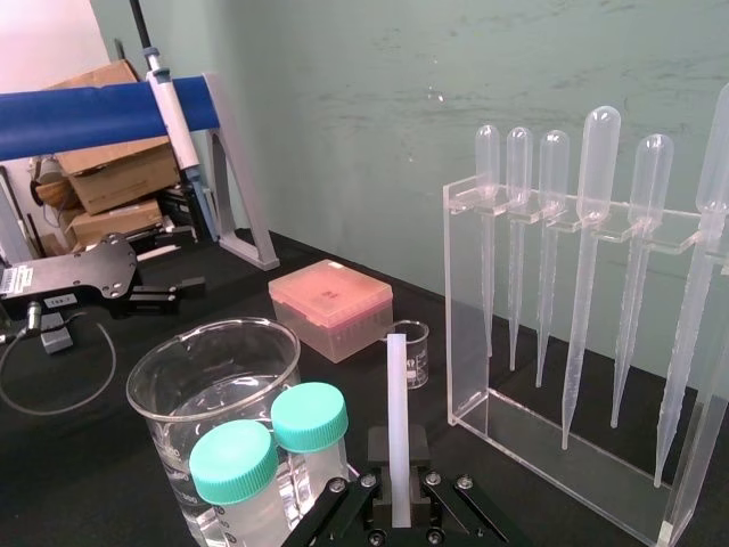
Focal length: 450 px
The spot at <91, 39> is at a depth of 2224 millimetres.
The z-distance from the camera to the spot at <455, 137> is 776 millimetres.
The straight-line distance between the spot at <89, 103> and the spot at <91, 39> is 2240 millimetres.
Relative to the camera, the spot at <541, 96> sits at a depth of 633 millimetres.
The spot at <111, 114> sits 536 millimetres from the camera.
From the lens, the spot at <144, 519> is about 301 millimetres away.
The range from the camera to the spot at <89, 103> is 522 millimetres.
